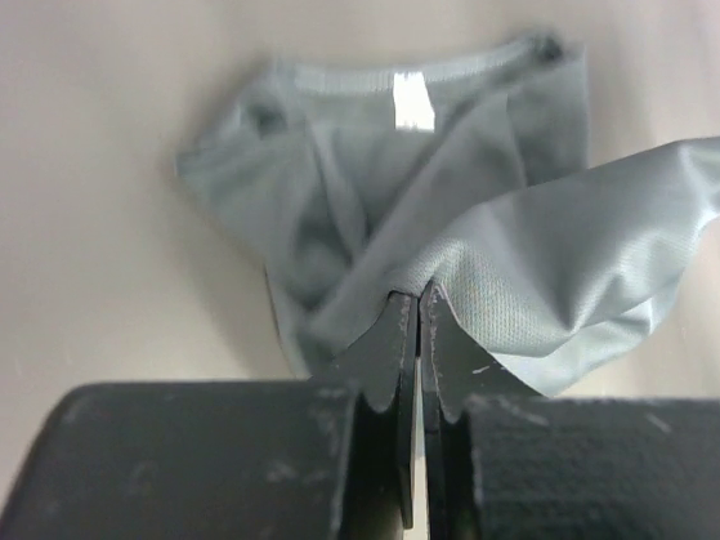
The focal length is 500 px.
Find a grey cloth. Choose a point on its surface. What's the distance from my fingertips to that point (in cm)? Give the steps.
Where the fingertips would meet: at (419, 296), depth ≈ 14.9 cm
Grey cloth: at (557, 259), depth ≈ 18.6 cm
Forward = object depth - fingertip depth = 18.6 - 14.9 = 3.7 cm
Right of the fingertips ≈ 5.1 cm
Down from the fingertips ≈ -0.9 cm
Distance = sqrt(forward^2 + right^2 + down^2) = sqrt(3.7^2 + 5.1^2 + (-0.9)^2) = 6.4 cm
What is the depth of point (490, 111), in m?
0.281
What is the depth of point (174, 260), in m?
0.200
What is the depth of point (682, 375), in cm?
41.4
